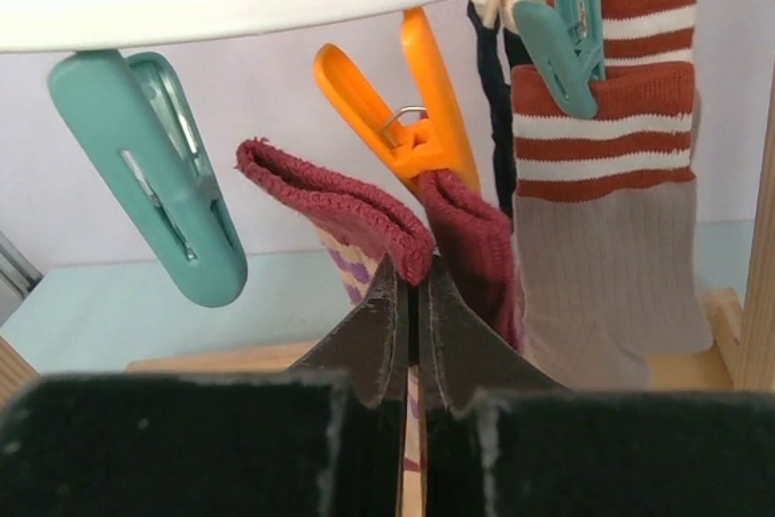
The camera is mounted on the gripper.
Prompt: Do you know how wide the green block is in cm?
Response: I can't spot any green block.

